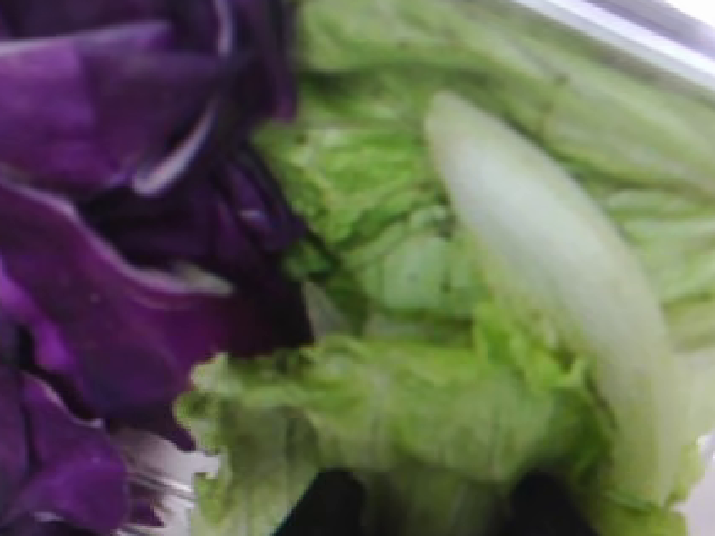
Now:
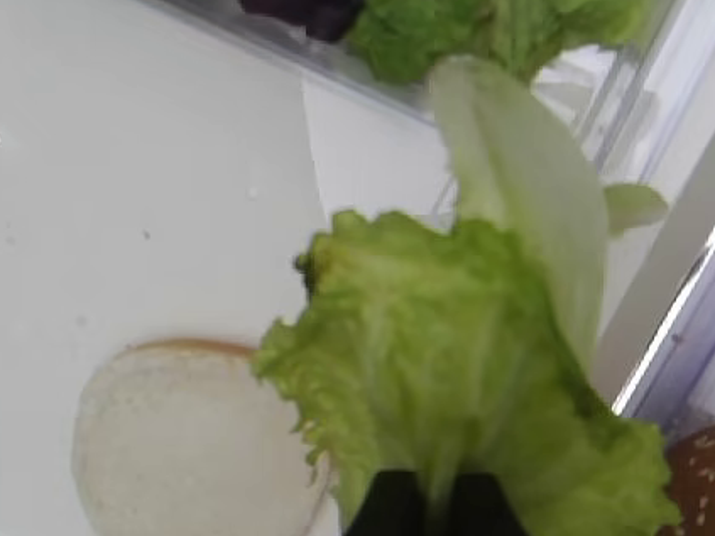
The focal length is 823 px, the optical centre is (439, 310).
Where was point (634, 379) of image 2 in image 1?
out of view
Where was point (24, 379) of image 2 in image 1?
out of view
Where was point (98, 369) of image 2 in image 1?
out of view
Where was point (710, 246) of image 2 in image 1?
out of view
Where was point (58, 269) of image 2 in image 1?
out of view
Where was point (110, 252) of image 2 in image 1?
out of view
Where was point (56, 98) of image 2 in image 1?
out of view
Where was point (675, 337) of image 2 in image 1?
out of view
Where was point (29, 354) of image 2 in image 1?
out of view
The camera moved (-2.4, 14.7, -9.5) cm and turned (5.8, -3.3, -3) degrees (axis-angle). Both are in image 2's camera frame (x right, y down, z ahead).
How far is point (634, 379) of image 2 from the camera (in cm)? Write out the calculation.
In image 1: out of view, so can't triangulate
Estimated depth ≈ 25.4 cm
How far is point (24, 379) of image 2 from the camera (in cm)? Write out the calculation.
In image 1: out of view, so can't triangulate
Estimated depth ≈ 28.5 cm
